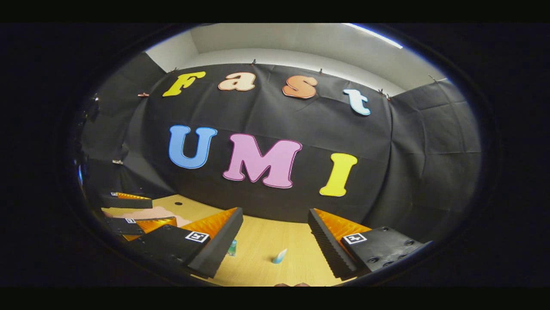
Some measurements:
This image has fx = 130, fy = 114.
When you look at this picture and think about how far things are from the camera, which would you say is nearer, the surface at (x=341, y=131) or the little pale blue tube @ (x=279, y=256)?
That would be the little pale blue tube @ (x=279, y=256).
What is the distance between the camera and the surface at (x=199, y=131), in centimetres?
63.4cm.
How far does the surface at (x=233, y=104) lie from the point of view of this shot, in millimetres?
It's roughly 622mm from the lens.
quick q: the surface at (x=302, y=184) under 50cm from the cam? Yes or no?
No.
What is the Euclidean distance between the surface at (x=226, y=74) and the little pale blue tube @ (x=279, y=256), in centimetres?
They're about 114.6cm apart.
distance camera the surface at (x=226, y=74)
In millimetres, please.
I'd estimate 594mm.
